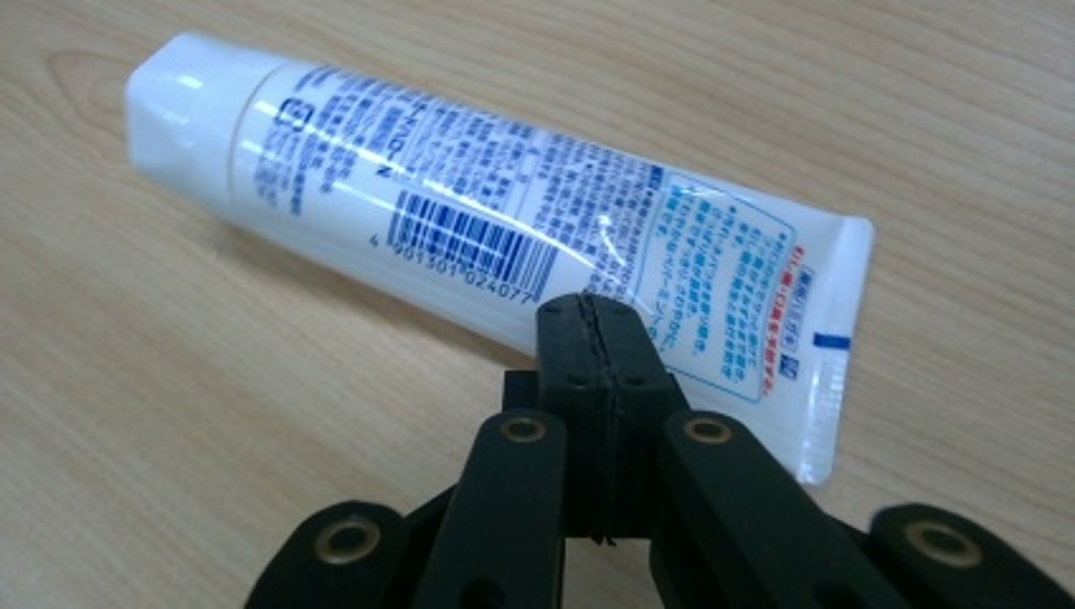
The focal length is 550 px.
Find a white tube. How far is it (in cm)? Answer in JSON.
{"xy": [472, 209], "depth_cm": 11.4}
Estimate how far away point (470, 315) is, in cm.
12.1
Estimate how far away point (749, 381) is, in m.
0.103
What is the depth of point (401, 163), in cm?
11.4
